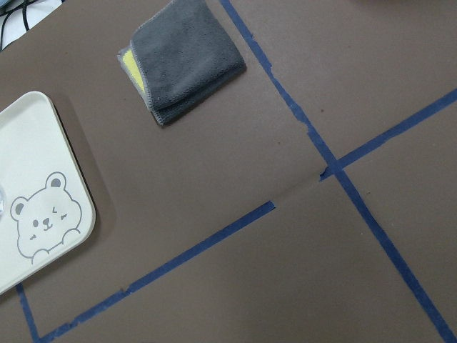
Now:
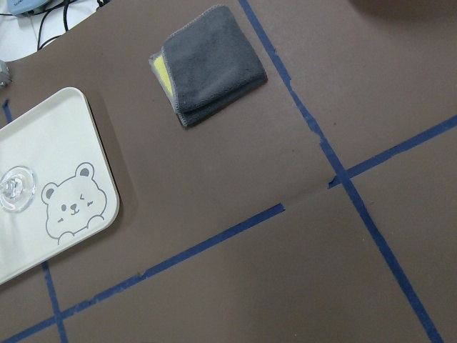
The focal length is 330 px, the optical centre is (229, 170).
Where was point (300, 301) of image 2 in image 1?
[299, 306]
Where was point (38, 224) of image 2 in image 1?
[8, 243]
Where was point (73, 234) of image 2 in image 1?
[48, 251]
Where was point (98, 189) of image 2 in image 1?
[72, 199]
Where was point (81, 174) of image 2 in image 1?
[52, 184]
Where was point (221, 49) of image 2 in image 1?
[193, 38]
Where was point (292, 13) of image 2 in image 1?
out of view
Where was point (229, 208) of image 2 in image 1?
[215, 210]
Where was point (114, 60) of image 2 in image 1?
[80, 59]
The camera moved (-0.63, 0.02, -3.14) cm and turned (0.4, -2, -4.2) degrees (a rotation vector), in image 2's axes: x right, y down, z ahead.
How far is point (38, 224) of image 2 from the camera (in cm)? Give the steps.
Match in image 1: (8, 243)
Lens distortion: small
With the camera's turn undone = (8, 243) rotated by (-0.4, 2, 4.2) degrees = (19, 228)
Disparity in x = 19 − 38 = -19 px
Pixels from centre = 19 − 229 = -210 px
Depth = (focal length × move right − pixels from centre × move ahead) / disparity = (330 × (-0.63) − (-210) × (-3.14)) / (-19) = (-207.9 − 659.4) / (-19) = -867.3 / (-19) = 45.6 cm
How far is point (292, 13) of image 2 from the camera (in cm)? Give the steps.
Match in image 1: out of view, so can't triangulate
Depth ≈ 41.3 cm
